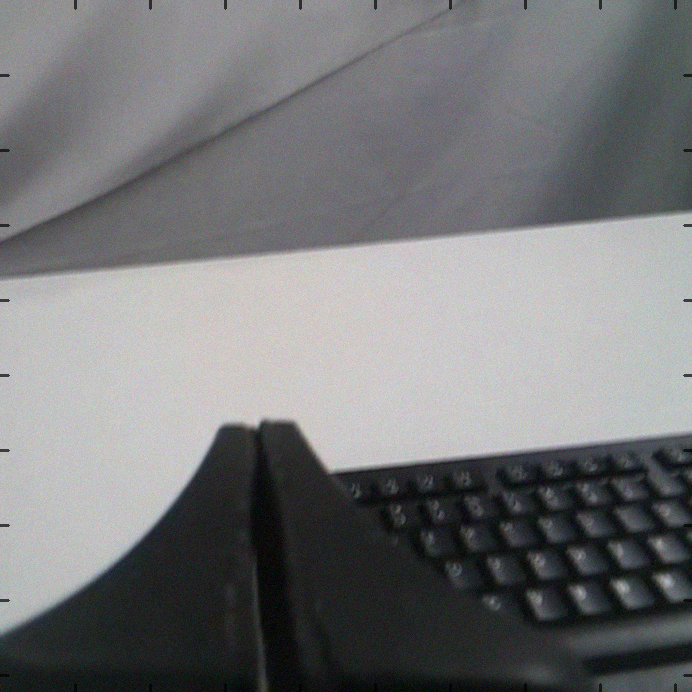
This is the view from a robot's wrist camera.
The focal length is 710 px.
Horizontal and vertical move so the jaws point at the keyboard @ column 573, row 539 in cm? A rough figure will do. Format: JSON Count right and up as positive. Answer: {"right_cm": 15, "up_cm": -14}
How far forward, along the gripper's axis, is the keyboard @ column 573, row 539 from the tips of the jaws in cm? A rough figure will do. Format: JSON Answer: {"value_cm": 17}
